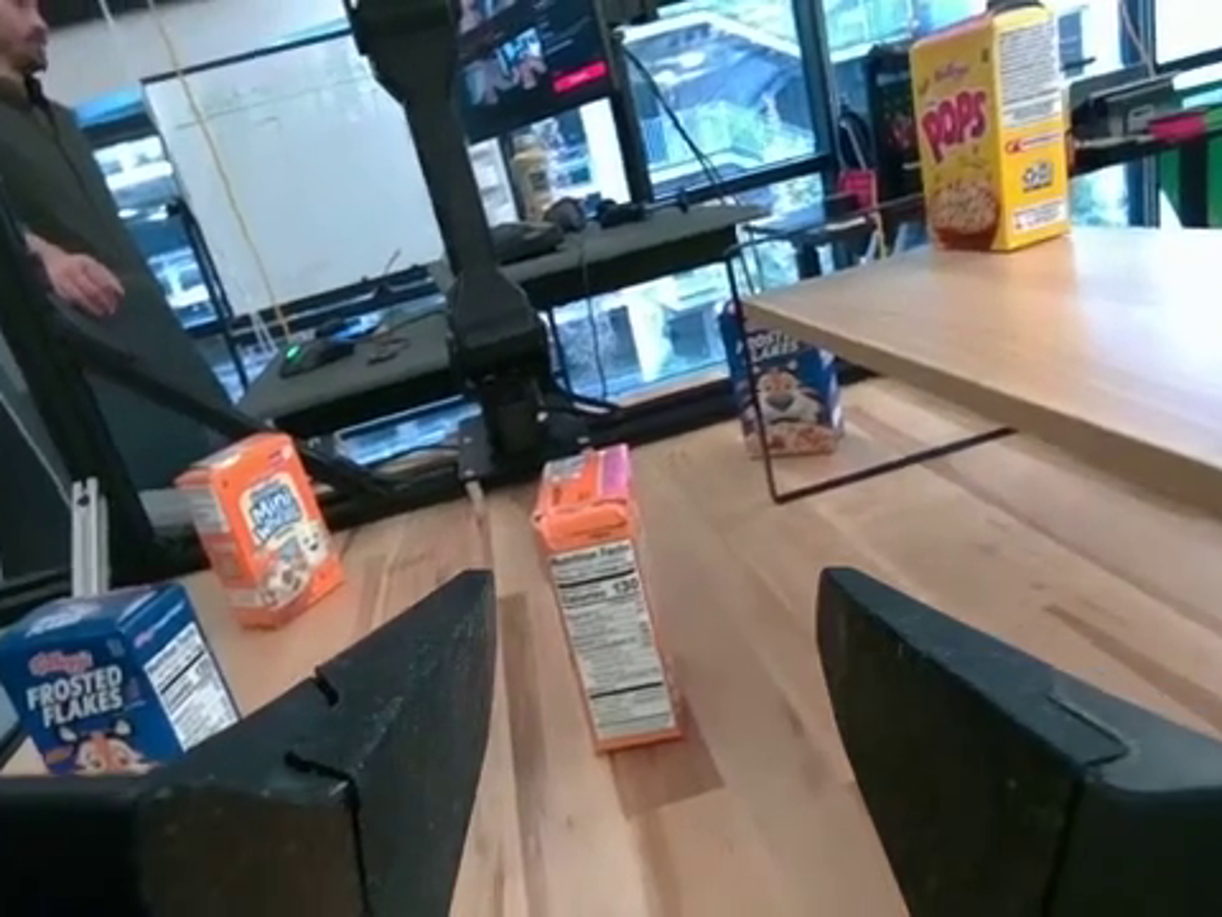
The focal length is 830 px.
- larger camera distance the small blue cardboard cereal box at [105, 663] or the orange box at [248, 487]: the orange box
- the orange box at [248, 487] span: 13.3 cm
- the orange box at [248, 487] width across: 8.1 cm
